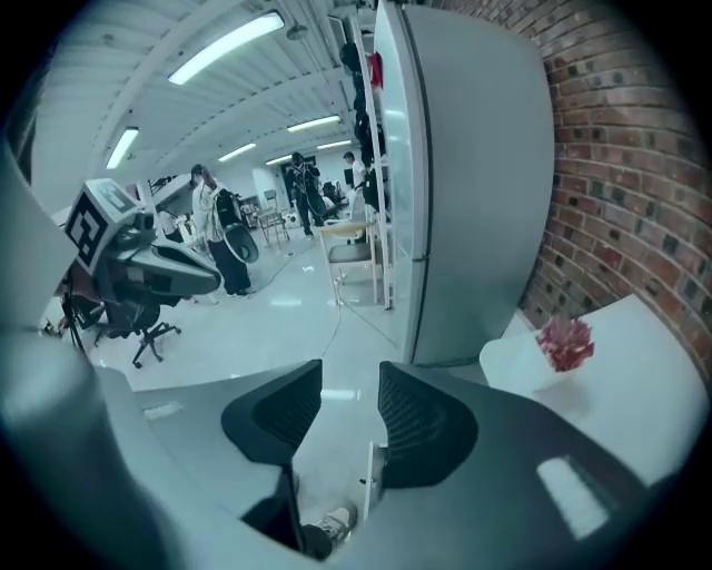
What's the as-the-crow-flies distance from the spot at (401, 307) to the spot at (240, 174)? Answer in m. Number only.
4.75
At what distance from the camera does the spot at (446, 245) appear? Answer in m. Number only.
0.48
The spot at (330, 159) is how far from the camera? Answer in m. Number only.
3.30
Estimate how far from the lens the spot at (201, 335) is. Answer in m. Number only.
1.22
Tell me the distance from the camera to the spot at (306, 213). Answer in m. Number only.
3.04
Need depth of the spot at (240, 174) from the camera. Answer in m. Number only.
3.27
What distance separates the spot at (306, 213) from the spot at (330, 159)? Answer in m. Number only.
1.51
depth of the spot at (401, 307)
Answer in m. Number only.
0.81
